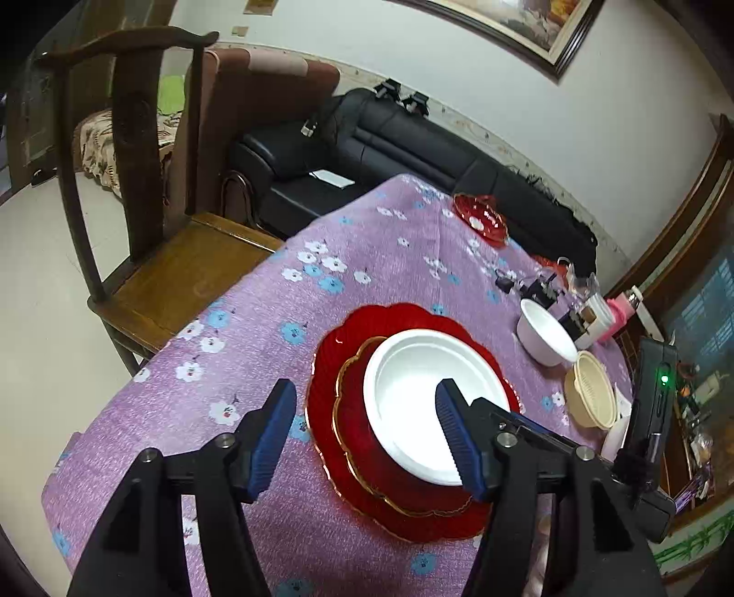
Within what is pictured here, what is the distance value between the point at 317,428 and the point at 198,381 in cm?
9.5

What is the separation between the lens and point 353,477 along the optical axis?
156 millimetres

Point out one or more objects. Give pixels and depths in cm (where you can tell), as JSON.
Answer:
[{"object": "smaller red gold-rimmed scalloped plate", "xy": [356, 413], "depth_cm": 19.6}, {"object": "large red scalloped plate", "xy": [340, 342], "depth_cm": 20.9}, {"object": "shallow white foam plate", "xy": [425, 391], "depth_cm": 23.5}, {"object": "small red glass dish", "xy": [482, 221]}, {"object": "purple flowered cloth", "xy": [257, 349], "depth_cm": 21.1}]

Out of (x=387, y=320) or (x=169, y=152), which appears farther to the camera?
(x=169, y=152)

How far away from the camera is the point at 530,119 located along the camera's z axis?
3.814 feet

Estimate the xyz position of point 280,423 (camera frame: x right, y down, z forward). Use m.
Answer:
(-0.032, 0.042, 0.096)

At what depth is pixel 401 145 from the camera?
129.6 cm

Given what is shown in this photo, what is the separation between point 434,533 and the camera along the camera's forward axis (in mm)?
138

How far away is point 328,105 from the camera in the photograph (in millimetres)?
1290

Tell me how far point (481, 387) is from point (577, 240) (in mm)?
1623

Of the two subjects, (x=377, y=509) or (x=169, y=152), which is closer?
(x=377, y=509)

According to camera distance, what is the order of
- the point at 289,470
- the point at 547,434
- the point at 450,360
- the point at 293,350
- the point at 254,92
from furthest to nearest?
1. the point at 254,92
2. the point at 450,360
3. the point at 293,350
4. the point at 289,470
5. the point at 547,434

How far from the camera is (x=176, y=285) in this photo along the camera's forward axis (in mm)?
511

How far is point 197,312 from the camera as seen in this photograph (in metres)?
0.499

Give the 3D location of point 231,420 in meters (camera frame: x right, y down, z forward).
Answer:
(-0.093, 0.077, 0.169)

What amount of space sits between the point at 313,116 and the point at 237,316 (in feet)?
4.990

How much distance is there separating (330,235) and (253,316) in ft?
0.536

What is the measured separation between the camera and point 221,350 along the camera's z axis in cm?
19.8
